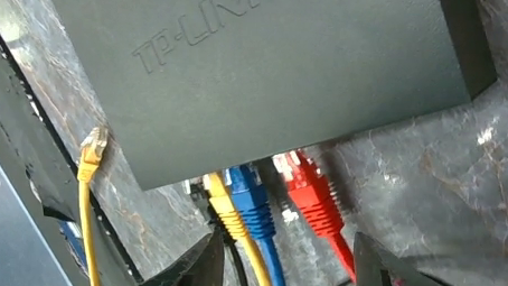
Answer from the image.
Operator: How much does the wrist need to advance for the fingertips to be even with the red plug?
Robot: Roughly 2.0 cm.
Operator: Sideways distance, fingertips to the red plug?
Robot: 0.7 cm right.
